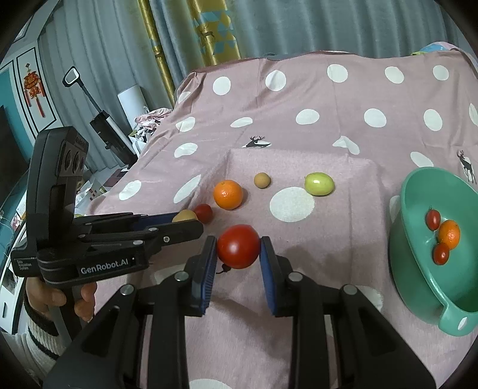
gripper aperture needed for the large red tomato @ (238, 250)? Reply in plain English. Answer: Maybe 27 mm.
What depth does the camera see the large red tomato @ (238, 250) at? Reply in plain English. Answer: 104 mm, roughly.
